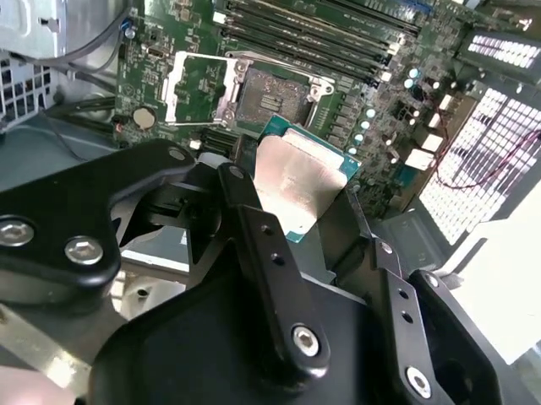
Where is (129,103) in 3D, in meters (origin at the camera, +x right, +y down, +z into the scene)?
(-0.134, -0.094, 0.321)

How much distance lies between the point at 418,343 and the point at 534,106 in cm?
22.5

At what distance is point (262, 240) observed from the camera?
82 millimetres

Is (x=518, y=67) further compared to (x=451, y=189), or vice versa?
(x=451, y=189)

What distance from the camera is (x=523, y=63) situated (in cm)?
21.6

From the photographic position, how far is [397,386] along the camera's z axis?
0.064 m

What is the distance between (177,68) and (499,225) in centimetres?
25.3

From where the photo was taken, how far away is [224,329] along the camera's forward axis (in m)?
0.064

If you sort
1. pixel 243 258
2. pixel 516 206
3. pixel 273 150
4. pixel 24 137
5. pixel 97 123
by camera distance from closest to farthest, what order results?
pixel 243 258 < pixel 273 150 < pixel 516 206 < pixel 24 137 < pixel 97 123

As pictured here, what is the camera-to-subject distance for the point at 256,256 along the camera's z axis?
0.248 feet

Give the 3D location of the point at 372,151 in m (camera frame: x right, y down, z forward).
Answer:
(0.106, -0.051, 0.343)

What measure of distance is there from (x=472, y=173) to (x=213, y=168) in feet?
0.760

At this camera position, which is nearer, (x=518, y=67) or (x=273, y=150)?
(x=273, y=150)

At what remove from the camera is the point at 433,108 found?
1.016ft

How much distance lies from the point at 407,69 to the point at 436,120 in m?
0.054

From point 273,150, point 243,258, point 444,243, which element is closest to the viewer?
point 243,258

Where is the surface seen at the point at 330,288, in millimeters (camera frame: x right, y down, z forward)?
(17, 24, 91)

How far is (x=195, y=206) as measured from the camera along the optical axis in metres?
0.105

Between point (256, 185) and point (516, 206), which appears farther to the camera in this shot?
point (516, 206)

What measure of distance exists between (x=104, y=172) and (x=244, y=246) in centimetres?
3.9

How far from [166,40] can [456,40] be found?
25.1 centimetres

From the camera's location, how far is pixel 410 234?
0.979ft

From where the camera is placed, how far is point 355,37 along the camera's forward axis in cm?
28.5
